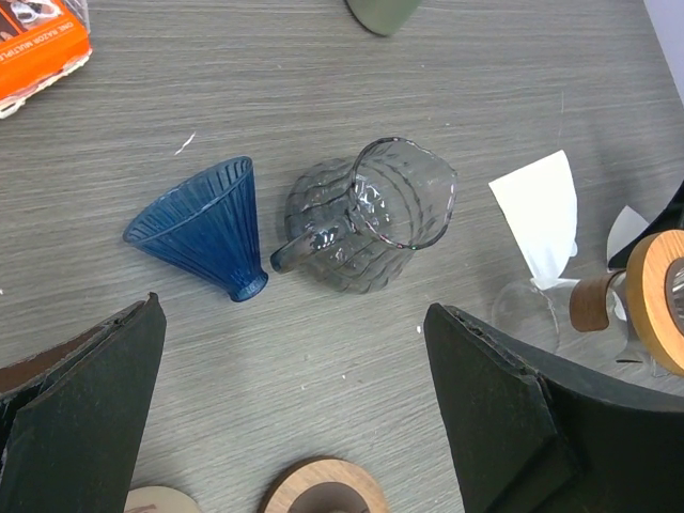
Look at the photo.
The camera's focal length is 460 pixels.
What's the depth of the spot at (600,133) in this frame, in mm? 568
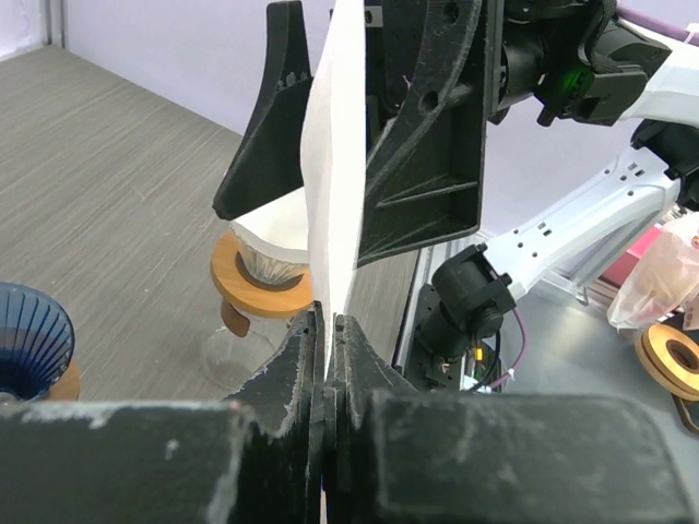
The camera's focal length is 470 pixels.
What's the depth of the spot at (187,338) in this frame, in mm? 496
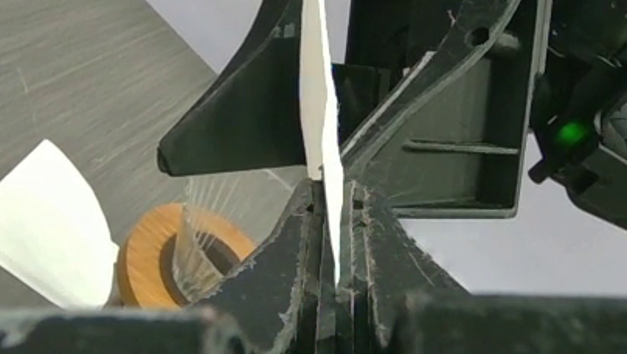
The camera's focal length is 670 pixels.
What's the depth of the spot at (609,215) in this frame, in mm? 354
